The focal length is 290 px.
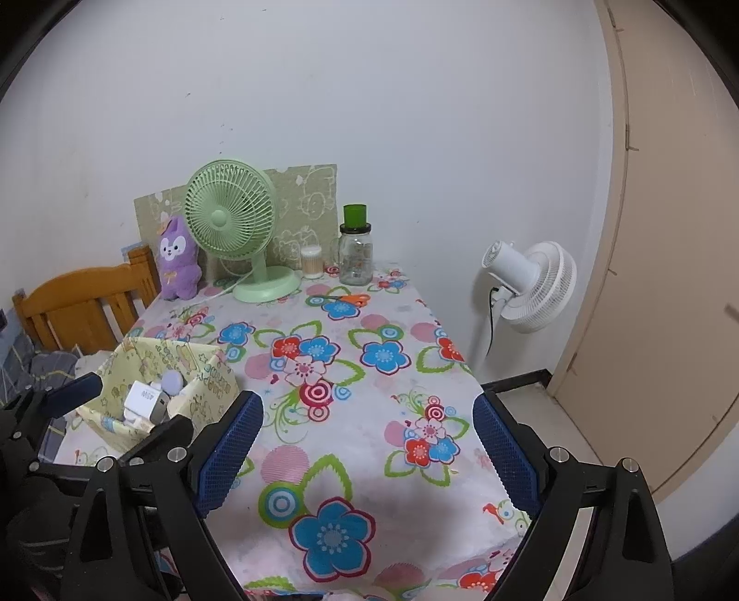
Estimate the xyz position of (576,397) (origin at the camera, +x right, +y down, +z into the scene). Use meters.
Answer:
(1.003, 0.386, 1.055)

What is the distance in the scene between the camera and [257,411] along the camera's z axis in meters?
0.106

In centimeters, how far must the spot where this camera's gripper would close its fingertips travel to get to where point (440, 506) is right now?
21.0

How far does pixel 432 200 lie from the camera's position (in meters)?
0.735

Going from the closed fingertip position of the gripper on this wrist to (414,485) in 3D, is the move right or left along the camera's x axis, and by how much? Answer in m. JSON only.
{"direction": "right", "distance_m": 0.050}

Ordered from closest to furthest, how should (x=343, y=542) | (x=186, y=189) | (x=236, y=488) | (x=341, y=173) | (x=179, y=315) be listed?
(x=343, y=542) → (x=236, y=488) → (x=186, y=189) → (x=179, y=315) → (x=341, y=173)

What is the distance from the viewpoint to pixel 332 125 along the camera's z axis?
0.587 m

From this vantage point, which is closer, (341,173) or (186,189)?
(186,189)

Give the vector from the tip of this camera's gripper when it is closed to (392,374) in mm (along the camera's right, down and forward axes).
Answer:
(36, 50, 289)

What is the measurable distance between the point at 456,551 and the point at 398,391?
0.233 metres

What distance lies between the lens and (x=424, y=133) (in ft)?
2.067

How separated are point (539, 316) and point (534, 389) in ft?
2.860

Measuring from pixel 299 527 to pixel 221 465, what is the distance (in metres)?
0.224

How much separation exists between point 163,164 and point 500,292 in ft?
3.312

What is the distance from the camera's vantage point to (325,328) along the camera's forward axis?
0.520 metres

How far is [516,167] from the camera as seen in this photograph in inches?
27.79

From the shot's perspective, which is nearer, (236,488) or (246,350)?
(236,488)

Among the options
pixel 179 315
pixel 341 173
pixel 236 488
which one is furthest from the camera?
pixel 341 173

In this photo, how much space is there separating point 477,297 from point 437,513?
80.7 centimetres

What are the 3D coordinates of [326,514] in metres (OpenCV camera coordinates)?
(-0.042, 0.202, 0.237)

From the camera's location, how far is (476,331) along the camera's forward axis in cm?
101.3

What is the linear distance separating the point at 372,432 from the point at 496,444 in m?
0.264

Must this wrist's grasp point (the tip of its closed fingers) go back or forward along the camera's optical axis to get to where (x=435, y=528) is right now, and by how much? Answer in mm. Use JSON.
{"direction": "forward", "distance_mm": 91}

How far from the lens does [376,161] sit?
65.6 centimetres

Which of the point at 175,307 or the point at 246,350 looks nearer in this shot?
the point at 246,350

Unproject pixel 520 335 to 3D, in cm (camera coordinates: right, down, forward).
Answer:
(65.2, 7.9, 108.4)

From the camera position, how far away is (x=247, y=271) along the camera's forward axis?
745 mm
